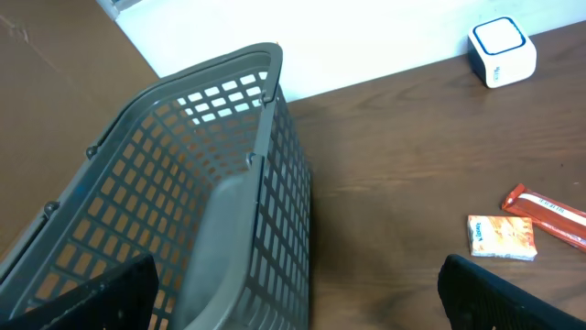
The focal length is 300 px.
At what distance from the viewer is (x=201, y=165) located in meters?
0.620

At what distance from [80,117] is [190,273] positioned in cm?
36.5

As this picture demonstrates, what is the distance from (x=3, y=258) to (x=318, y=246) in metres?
0.452

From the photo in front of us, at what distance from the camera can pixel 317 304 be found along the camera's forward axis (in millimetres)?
443

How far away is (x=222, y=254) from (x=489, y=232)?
1.373 ft

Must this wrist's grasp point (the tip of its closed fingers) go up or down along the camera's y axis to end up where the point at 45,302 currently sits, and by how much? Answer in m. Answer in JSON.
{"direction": "down", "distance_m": 0.116}

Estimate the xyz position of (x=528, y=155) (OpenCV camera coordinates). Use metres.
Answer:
(0.376, -0.015, 0.473)

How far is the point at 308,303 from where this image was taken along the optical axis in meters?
0.427

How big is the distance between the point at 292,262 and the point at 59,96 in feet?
1.708

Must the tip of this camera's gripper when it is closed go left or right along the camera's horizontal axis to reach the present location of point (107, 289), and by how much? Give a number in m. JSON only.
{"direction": "left", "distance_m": 0.045}

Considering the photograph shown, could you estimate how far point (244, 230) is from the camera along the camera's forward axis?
0.744 ft

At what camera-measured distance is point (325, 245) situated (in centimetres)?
50.4

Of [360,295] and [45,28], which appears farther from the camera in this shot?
[45,28]

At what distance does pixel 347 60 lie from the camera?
2.412 ft

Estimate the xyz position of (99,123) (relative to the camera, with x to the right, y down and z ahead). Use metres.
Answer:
(-0.398, -0.084, 0.599)

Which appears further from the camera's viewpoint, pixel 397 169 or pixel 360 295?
pixel 397 169

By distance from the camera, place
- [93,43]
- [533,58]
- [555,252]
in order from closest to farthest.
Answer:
1. [555,252]
2. [533,58]
3. [93,43]

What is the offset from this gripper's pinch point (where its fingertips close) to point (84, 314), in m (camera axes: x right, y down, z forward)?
(-0.045, -0.001, -0.030)

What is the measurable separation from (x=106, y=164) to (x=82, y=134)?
0.640ft

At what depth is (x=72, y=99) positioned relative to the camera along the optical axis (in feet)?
1.832

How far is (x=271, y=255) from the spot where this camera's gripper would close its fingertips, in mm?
192

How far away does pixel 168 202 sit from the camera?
1.747 ft

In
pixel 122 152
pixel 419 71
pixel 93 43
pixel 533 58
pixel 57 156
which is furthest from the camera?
pixel 419 71

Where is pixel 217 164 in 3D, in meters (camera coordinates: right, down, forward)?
(-0.165, 0.000, 0.633)

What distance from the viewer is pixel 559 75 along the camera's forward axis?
553mm

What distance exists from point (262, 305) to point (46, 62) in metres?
0.584
